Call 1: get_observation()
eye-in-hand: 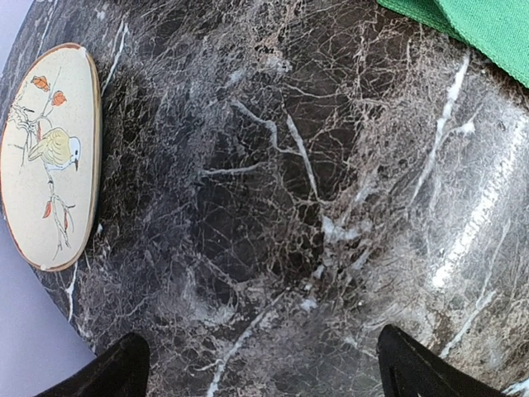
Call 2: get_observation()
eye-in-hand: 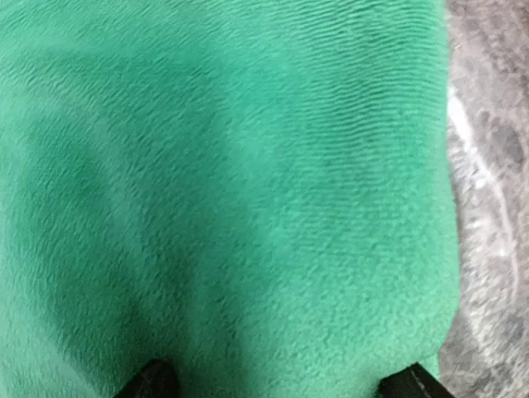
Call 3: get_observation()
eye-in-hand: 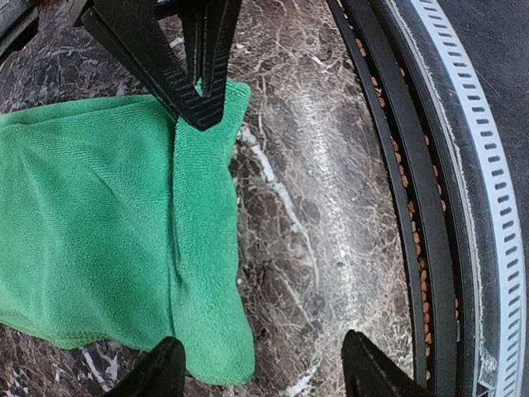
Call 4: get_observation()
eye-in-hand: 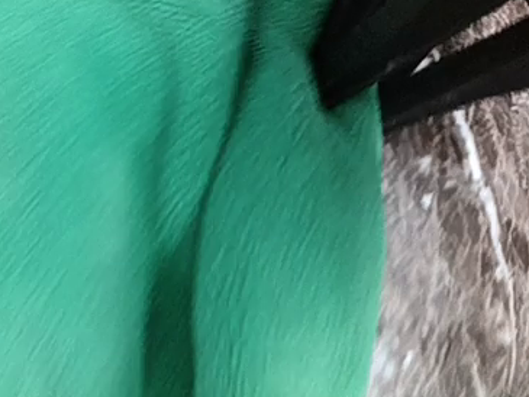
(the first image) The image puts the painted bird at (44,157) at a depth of 0.206 m.
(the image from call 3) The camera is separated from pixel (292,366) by 0.154 m.
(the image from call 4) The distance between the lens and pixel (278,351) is 0.095 m.
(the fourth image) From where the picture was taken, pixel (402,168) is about 0.146 m away.
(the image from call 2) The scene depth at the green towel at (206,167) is 0.089 m.
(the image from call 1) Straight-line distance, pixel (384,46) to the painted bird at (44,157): 0.275 m.
